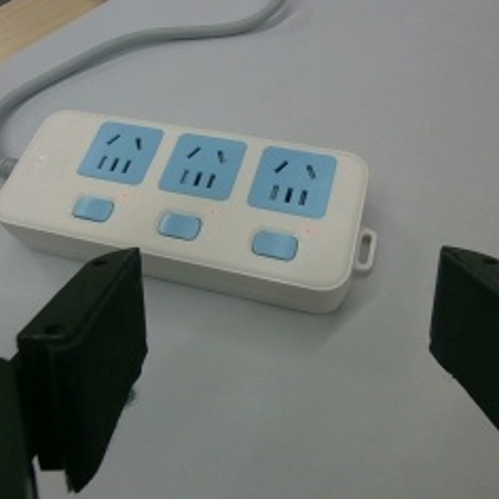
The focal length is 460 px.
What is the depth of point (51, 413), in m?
0.07
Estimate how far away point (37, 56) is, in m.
0.31
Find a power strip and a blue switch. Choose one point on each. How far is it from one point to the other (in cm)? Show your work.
Power strip: at (235, 208), depth ≈ 20.0 cm
Blue switch: at (273, 244), depth ≈ 19.0 cm
Offset in the image plane ≈ 2.2 cm
Depth offset = 20.0 - 19.0 = 1.0 cm
Distance = √(offset in the image plane² + depth offset²) = √(2.2² + 1.0²) = 2.4 cm
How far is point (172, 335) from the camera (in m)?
0.21
